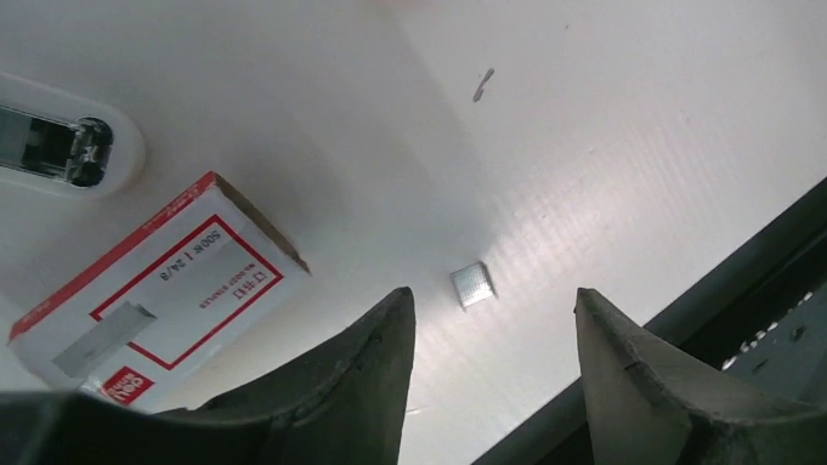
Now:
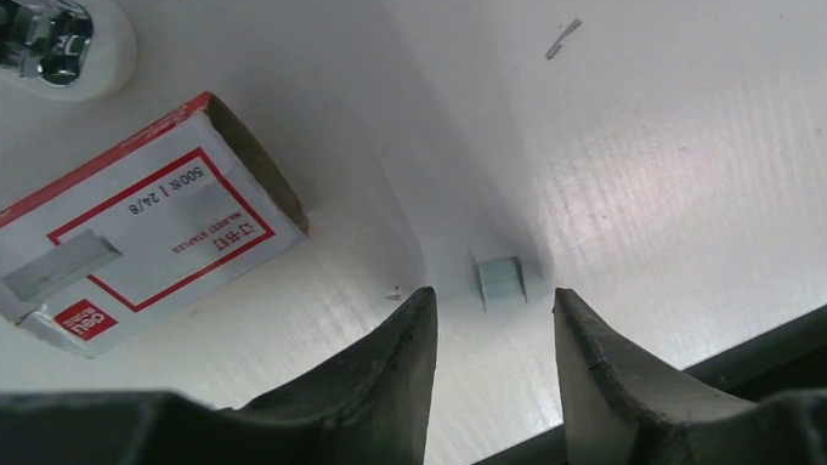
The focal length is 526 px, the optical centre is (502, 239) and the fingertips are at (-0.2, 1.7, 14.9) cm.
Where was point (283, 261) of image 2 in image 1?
[293, 300]
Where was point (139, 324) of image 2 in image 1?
[173, 381]
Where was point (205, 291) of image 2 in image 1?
[229, 340]
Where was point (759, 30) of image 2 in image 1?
[625, 55]
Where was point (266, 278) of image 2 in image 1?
[281, 319]
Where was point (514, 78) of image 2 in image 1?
[452, 120]
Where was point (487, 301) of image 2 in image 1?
[465, 304]
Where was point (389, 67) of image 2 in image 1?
[354, 129]
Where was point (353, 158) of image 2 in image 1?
[335, 205]
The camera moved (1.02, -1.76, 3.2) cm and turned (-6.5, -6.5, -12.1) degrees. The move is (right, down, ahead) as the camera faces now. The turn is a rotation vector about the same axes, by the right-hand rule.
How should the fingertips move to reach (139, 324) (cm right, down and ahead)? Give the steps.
In image 1: (173, 381)
Lens distortion: small
Corrected for the turn = (173, 381) rotated by (6.5, 6.5, 12.1) degrees = (241, 252)
Disparity in x = 241 - 139 = 102 px
Pixels from centre = 241 - 502 = -261 px
Depth = (focal length * move right - pixels from centre * move ahead) / disparity = (526 * 1.02 - (-261) * 3.2) / 102 = (536.52 - (-835.2)) / 102 = 1371.72 / 102 = 13.4 cm
Right of the camera ≈ -9.4 cm
Down from the camera ≈ 2.2 cm
Offset = (right, down, depth) - fingertips = (-9.4, 2.2, 13.4) - (-0.2, 1.7, 14.9) = (-9.2, 0.5, -1.5) cm
Between the fingers? no
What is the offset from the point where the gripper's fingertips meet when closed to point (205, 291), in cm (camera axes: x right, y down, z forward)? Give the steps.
In image 1: (229, 340)
Lens distortion: small
Corrected for the turn = (229, 340) rotated by (6.5, 6.5, 12.1) degrees = (295, 226)
Disparity in x = 295 - 205 = 90 px
Pixels from centre = 295 - 502 = -207 px
Depth = (focal length * move right - pixels from centre * move ahead) / disparity = (526 * 1.02 - (-207) * 3.2) / 90 = (536.52 - (-662.4)) / 90 = 1198.92 / 90 = 13.3 cm
Right of the camera = (x - centre x) * depth / focal length = (205 - 502) * 13.3 / 526 = -7.5 cm
Down from the camera = (y - centre y) * depth / focal length = (291 - 239) * 13.3 / 526 = 1.3 cm
Offset = (right, down, depth) - fingertips = (-7.5, 1.3, 13.3) - (-0.2, 1.7, 14.9) = (-7.3, -0.4, -1.6) cm
Between the fingers? no
